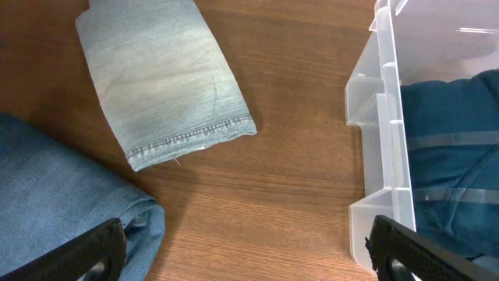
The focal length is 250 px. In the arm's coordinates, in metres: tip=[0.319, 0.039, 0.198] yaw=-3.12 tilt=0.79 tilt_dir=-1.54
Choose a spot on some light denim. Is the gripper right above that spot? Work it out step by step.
Light denim: at (175, 110)
Spot straight below the gripper: (250, 230)
Error right in the image: about -0.087 m
Error up in the image: about 0.130 m
Image right, in the arm's axes = (cos(yaw), sin(yaw)) = (cos(-3.12), sin(-3.12)) = (-1.000, -0.022)
Image up, in the arm's axes = (-sin(yaw), cos(yaw)) = (0.022, -1.000)
Move = error right * image right + error up * image up = -0.087 * (-1.000, -0.022) + 0.130 * (0.022, -1.000) = (0.090, -0.128) m
Goal = tip + move = (0.319, 0.039) + (0.090, -0.128) = (0.409, -0.089) m
Length of the move = sqrt(0.090^2 + (-0.128)^2) = 0.156 m
Lined up (within 0.02 m)? 0.156 >= 0.02, so no
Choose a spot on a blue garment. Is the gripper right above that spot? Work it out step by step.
Blue garment: at (63, 194)
Spot straight below the gripper: (250, 230)
Error right in the image: about -0.184 m
Error up in the image: about 0.030 m
Image right, in the arm's axes = (cos(yaw), sin(yaw)) = (cos(-3.12), sin(-3.12)) = (-1.000, -0.022)
Image up, in the arm's axes = (-sin(yaw), cos(yaw)) = (0.022, -1.000)
Move = error right * image right + error up * image up = -0.184 * (-1.000, -0.022) + 0.030 * (0.022, -1.000) = (0.185, -0.026) m
Goal = tip + move = (0.319, 0.039) + (0.185, -0.026) = (0.504, 0.013) m
Length of the move = sqrt(0.185^2 + (-0.026)^2) = 0.187 m
Lined up (within 0.02 m)? 0.187 >= 0.02, so no
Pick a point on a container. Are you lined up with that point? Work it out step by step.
Container: at (433, 40)
Spot straight below the gripper: (250, 230)
Error right in the image: about 0.202 m
Error up in the image: about 0.201 m
Image right, in the arm's axes = (cos(yaw), sin(yaw)) = (cos(-3.12), sin(-3.12)) = (-1.000, -0.022)
Image up, in the arm's axes = (-sin(yaw), cos(yaw)) = (0.022, -1.000)
Move = error right * image right + error up * image up = 0.202 * (-1.000, -0.022) + 0.201 * (0.022, -1.000) = (-0.198, -0.205) m
Goal = tip + move = (0.319, 0.039) + (-0.198, -0.205) = (0.121, -0.166) m
Length of the move = sqrt((-0.198)^2 + (-0.205)^2) = 0.285 m
Lined up (within 0.02 m)? 0.285 >= 0.02, so no
